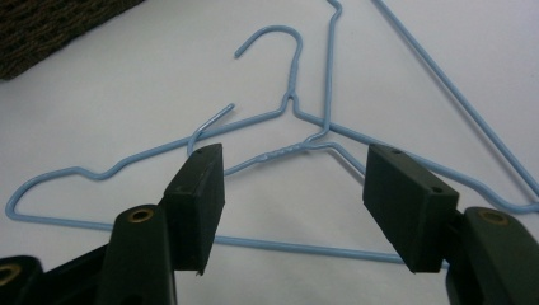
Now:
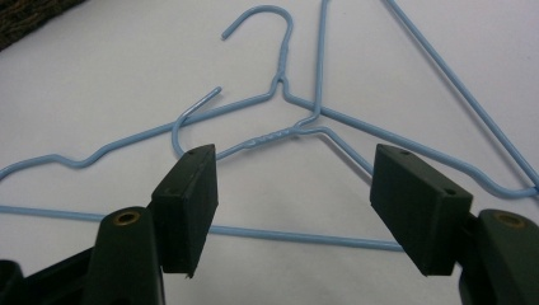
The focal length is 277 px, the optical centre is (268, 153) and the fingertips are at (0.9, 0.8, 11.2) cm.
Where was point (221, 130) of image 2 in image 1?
[234, 145]
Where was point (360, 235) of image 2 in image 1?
[368, 248]
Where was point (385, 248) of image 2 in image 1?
[393, 261]
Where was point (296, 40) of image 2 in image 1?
[306, 57]
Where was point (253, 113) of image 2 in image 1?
[265, 129]
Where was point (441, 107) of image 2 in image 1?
[447, 123]
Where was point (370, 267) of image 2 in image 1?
[378, 279]
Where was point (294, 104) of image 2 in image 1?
[304, 121]
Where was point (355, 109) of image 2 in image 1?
[363, 125]
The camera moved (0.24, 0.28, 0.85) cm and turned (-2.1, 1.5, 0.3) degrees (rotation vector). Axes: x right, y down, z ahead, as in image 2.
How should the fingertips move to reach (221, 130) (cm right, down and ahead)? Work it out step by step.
Match in image 1: (234, 145)
Lens distortion: small
Without the rotation = (234, 145) rotated by (2.1, -1.5, -0.3) degrees = (226, 135)
Shift in x = 226 - 221 = 5 px, too small to triangulate
Depth by eye ≈ 19.6 cm
Right of the camera = (x - centre x) × depth / focal length = (221 - 268) × 19.6 / 277 = -3.3 cm
Down from the camera = (y - centre y) × depth / focal length = (130 - 153) × 19.6 / 277 = -1.6 cm
From the fingertips = (right, down, depth) - fingertips = (-3.3, -1.6, 19.6) - (0.9, 0.8, 11.2) = (-4.2, -2.4, 8.4) cm
Between the fingers? no
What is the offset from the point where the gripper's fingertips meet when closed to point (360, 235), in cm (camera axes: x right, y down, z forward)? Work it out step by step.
Match in image 1: (368, 248)
Lens distortion: small
Without the rotation = (368, 248) rotated by (2.1, -1.5, -0.3) degrees = (359, 236)
Shift in x = 359 - 360 = -1 px, too small to triangulate
Depth by eye ≈ 15.6 cm
Right of the camera = (x - centre x) × depth / focal length = (360 - 268) × 15.6 / 277 = 5.2 cm
Down from the camera = (y - centre y) × depth / focal length = (235 - 153) × 15.6 / 277 = 4.6 cm
From the fingertips = (right, down, depth) - fingertips = (5.2, 4.6, 15.6) - (0.9, 0.8, 11.2) = (4.3, 3.8, 4.4) cm
Between the fingers? no
